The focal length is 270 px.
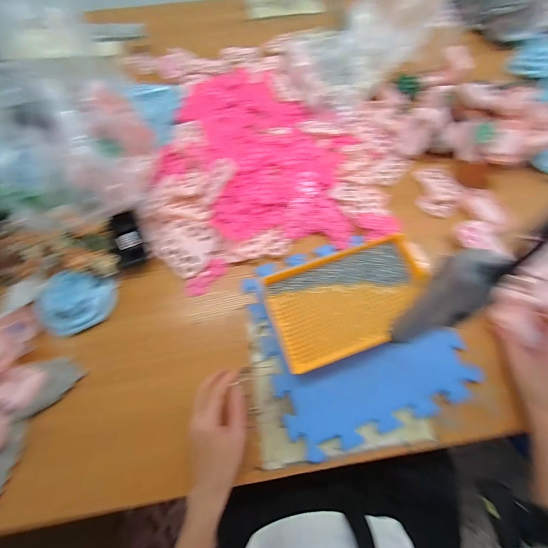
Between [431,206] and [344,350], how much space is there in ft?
1.097

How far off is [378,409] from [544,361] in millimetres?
236

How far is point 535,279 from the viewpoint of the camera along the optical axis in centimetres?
42.8

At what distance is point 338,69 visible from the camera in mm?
563

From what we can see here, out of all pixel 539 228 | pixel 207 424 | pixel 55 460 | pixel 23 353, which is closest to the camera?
pixel 207 424

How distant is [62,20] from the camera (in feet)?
1.772

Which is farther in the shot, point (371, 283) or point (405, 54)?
point (405, 54)

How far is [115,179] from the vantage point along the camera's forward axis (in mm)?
438

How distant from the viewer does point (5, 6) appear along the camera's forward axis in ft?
1.711

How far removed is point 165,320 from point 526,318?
1.814 feet

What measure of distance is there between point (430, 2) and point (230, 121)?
0.489m

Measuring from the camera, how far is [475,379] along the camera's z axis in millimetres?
382

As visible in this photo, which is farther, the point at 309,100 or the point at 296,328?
the point at 309,100

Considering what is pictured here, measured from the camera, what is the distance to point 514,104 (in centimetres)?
63.4

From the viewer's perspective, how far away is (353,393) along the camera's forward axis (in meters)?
0.380

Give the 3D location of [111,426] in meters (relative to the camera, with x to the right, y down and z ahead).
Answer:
(-0.229, 0.214, 0.376)

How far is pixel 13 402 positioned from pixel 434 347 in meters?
0.595

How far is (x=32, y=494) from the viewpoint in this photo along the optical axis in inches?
13.56

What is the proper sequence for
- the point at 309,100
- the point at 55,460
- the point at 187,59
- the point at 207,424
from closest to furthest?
the point at 207,424
the point at 55,460
the point at 309,100
the point at 187,59

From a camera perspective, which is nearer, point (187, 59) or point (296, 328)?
point (296, 328)

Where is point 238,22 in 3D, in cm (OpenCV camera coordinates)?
(-9.1, -64.1, 67.9)

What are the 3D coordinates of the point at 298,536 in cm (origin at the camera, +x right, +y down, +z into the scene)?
(3.2, 34.5, 35.1)

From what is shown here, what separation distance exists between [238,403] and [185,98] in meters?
0.615
